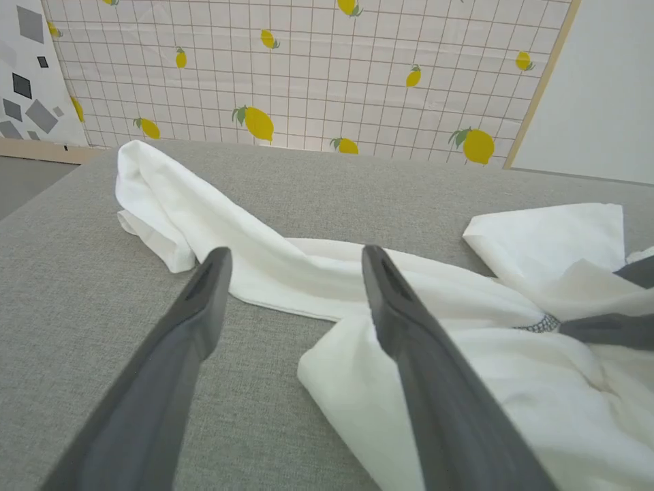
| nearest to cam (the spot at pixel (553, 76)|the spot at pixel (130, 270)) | the spot at pixel (130, 270) |
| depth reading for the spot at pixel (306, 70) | 817 mm |
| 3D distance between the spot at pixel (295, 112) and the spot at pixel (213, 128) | 247 mm |
